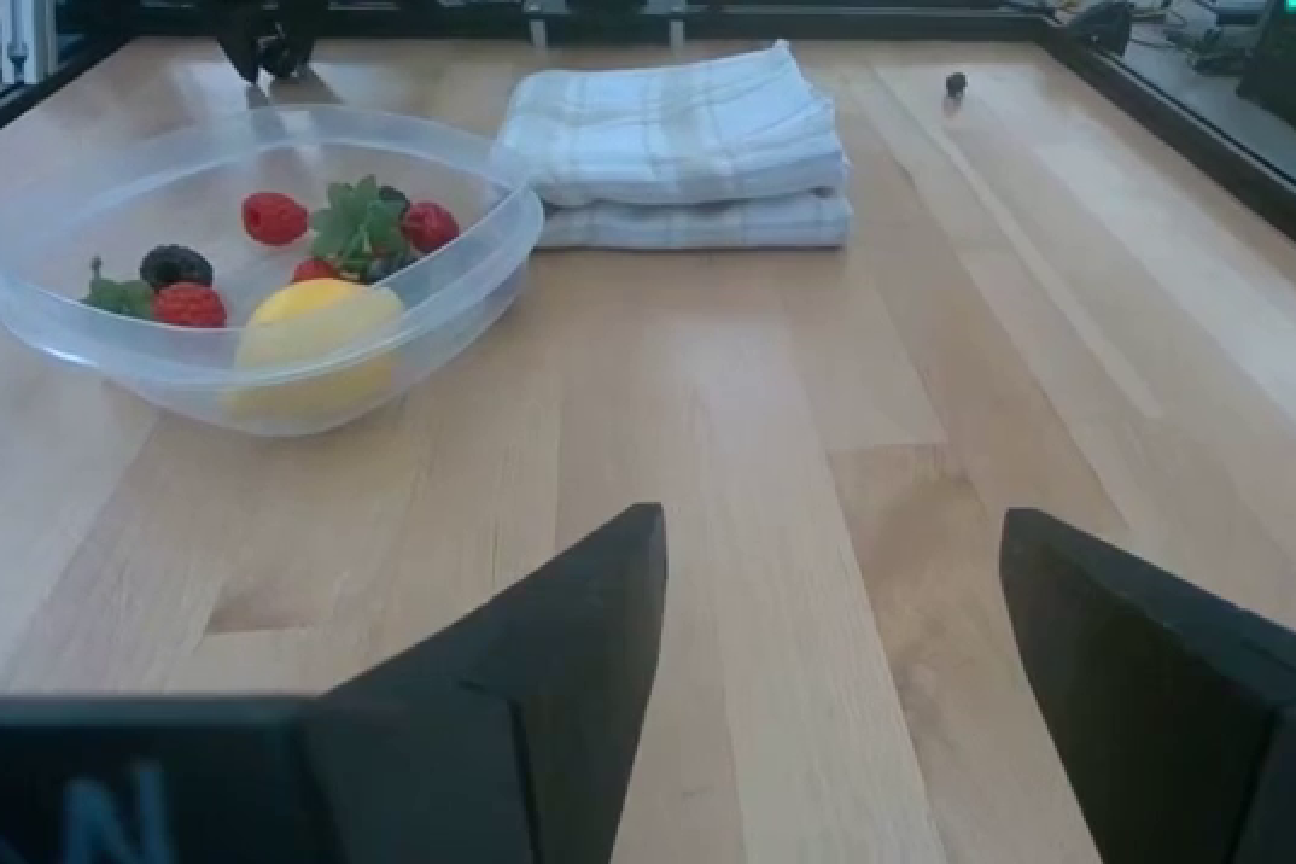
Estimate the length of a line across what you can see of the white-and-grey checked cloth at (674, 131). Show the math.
Actual span ≈ 15.7 cm
Edges: (493, 155), (833, 112)
Span in the image = √((833 - 493)² + (155 - 112)²) = 343 px
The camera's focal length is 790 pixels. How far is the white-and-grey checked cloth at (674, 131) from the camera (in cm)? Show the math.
Distance from the camera = focal length × actual span / span in the image = 790 × 15.7 / 343 = 36.2 cm
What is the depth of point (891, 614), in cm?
22.9
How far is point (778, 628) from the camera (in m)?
0.224
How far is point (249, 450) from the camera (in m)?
0.266
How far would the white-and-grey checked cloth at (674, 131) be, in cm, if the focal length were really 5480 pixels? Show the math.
Distance from the camera = focal length × actual span / span in the image = 5480 × 15.7 / 343 = 250.8 cm
